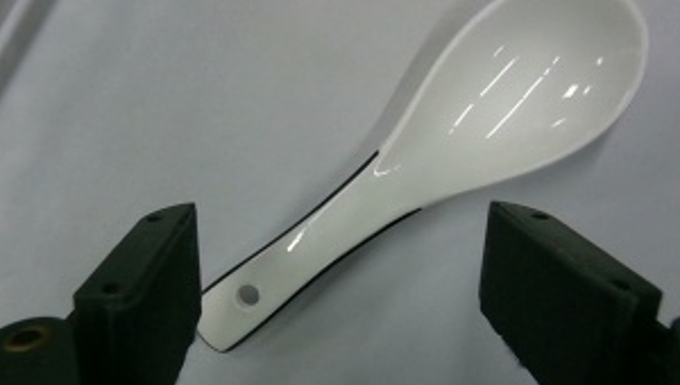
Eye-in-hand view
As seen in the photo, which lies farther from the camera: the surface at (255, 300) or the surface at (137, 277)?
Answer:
surface at (255, 300)
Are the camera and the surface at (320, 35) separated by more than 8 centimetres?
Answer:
yes
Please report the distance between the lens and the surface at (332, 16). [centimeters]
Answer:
14.4
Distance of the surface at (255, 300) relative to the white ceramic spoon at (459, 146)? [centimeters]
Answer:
7.2
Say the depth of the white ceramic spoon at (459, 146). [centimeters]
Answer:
14.0
